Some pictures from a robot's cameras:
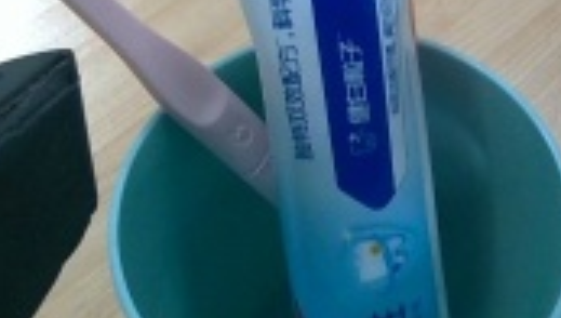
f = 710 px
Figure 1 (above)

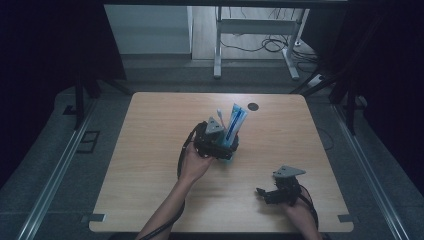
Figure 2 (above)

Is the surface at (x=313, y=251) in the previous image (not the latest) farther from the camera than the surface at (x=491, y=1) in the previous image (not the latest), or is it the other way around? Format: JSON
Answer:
{"value": "surface at (x=491, y=1) in the previous image (not the latest)"}
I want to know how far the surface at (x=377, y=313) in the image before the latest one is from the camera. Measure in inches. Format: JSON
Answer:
{"value_in": 5.3}
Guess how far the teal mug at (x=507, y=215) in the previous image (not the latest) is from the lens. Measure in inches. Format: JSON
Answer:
{"value_in": 6.2}
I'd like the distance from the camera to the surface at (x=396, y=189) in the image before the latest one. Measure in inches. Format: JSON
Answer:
{"value_in": 4.9}
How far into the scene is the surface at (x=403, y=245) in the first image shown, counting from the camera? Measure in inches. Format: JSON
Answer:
{"value_in": 5.1}
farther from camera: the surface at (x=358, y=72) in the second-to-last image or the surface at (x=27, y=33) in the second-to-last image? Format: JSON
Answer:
{"value": "surface at (x=27, y=33) in the second-to-last image"}
